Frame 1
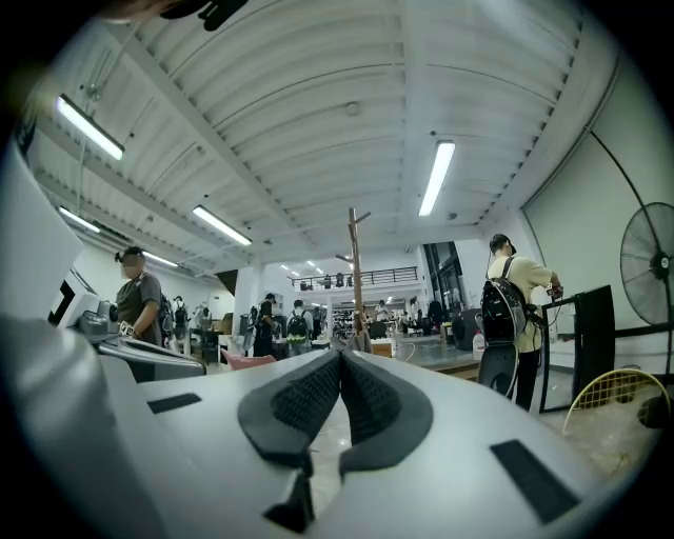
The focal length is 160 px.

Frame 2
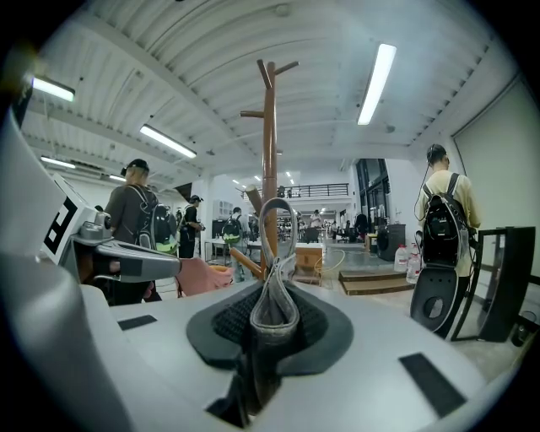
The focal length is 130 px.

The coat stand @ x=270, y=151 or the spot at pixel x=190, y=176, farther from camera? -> the spot at pixel x=190, y=176
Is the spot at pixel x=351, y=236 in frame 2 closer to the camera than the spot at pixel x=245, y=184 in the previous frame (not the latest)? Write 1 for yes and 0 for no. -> 0
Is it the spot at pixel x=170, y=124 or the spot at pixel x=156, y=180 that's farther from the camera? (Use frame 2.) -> the spot at pixel x=156, y=180
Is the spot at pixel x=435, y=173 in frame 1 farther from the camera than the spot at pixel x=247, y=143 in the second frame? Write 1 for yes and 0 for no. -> 0
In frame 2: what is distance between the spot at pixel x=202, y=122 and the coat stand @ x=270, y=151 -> 2.74 m
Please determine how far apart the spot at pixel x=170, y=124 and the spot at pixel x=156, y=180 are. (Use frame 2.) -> 3.41 m
